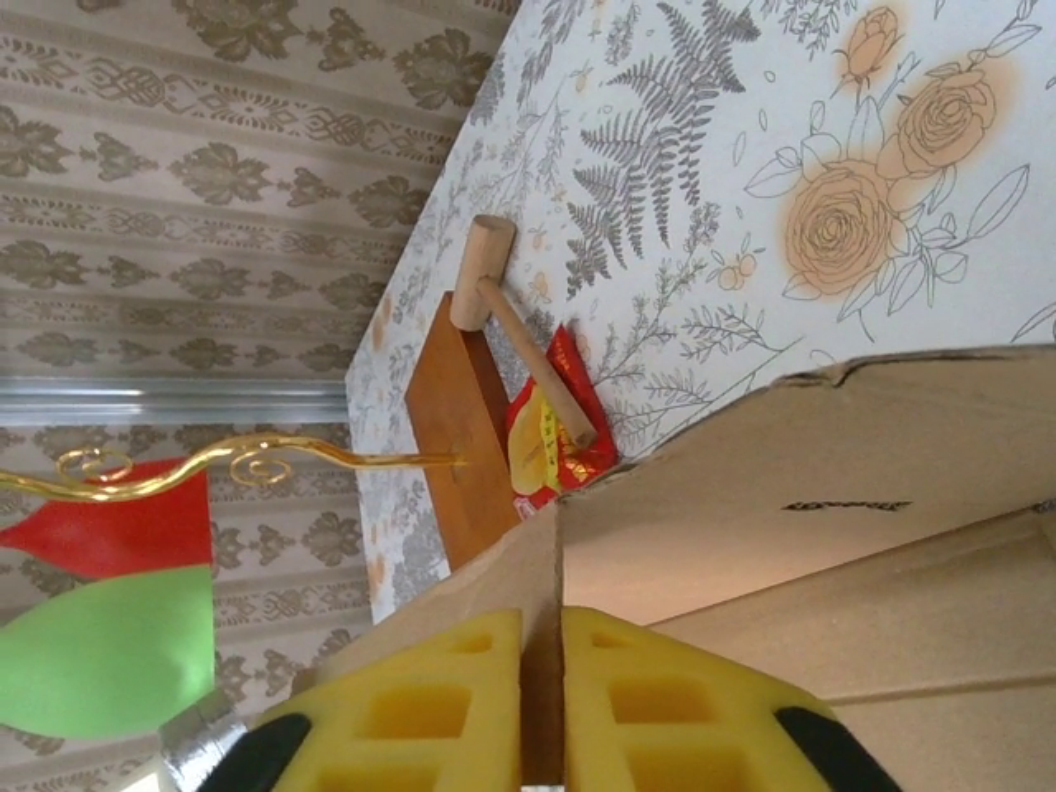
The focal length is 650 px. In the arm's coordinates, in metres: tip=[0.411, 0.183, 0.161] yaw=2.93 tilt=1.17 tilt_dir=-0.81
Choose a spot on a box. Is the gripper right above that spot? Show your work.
Box: pixel (834, 477)
Going straight down, the gripper lands at: (1050, 556)
Offset right in the picture ≈ 0.007 m (as if seen from straight overhead; perspective puts the point's pixel left of the landing spot)
Offset up in the picture ≈ 0.022 m
Picture right, in the arm's axes = (cos(yaw), sin(yaw)) = (cos(2.93), sin(2.93)) = (-0.978, 0.210)
Picture up, in the arm's axes = (-sin(yaw), cos(yaw)) = (-0.210, -0.978)
Move = offset right × picture right + offset up × picture up = 0.007 × (-0.978, 0.210) + 0.022 × (-0.210, -0.978) = (-0.011, -0.020) m
Target = tip + move = (0.411, 0.183) + (-0.011, -0.020) = (0.400, 0.163) m
Length of the move = √((-0.011)² + (-0.020)²) = 0.023 m
Lined up (within 0.02 m)? 0.023 ≥ 0.02, so no
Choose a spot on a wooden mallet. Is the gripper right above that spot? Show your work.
Wooden mallet: pixel (479, 297)
Going straight down, the gripper lands at: (1050, 556)
Offset right in the picture ≈ -0.291 m
Offset up in the picture ≈ 0.133 m
Picture right, in the arm's axes = (cos(yaw), sin(yaw)) = (cos(2.93), sin(2.93)) = (-0.978, 0.210)
Picture up, in the arm's axes = (-sin(yaw), cos(yaw)) = (-0.210, -0.978)
Move = offset right × picture right + offset up × picture up = -0.291 × (-0.978, 0.210) + 0.133 × (-0.210, -0.978) = (0.257, -0.191) m
Target = tip + move = (0.411, 0.183) + (0.257, -0.191) = (0.668, -0.008) m
Length of the move = √(0.257² + (-0.191)²) = 0.320 m
Lined up (within 0.02 m)? 0.320 ≥ 0.02, so no
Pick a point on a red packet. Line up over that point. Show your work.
Red packet: pixel (548, 466)
Going straight down, the gripper lands at: (1050, 556)
Offset right in the picture ≈ -0.200 m
Offset up in the picture ≈ 0.025 m
Picture right, in the arm's axes = (cos(yaw), sin(yaw)) = (cos(2.93), sin(2.93)) = (-0.978, 0.210)
Picture up, in the arm's axes = (-sin(yaw), cos(yaw)) = (-0.210, -0.978)
Move = offset right × picture right + offset up × picture up = -0.200 × (-0.978, 0.210) + 0.025 × (-0.210, -0.978) = (0.190, -0.066) m
Target = tip + move = (0.411, 0.183) + (0.190, -0.066) = (0.601, 0.117) m
Length of the move = √(0.190² + (-0.066)²) = 0.201 m
Lined up to begin with (within 0.02 m)? 0.201 ≥ 0.02, so no
